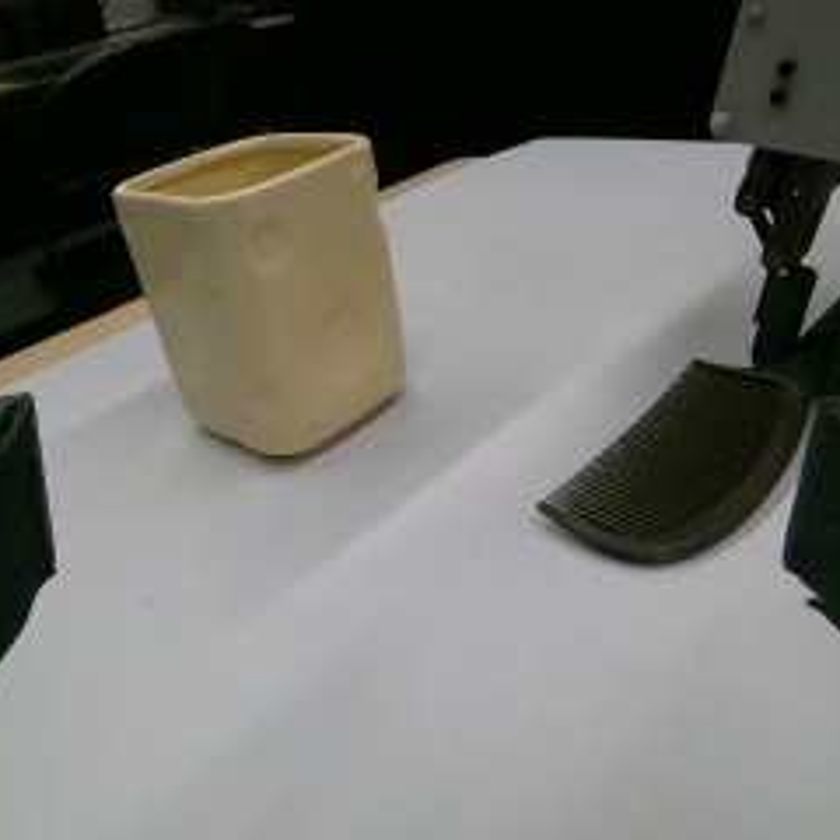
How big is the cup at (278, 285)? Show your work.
Physical size ~ 13.2 cm
Opposite edges: (232, 146), (328, 435)
Size in pixels = sqrt((328 - 232)**2 + (435 - 146)**2) = 305 px
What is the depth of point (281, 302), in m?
0.271
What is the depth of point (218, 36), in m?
1.135
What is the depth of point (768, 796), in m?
0.166
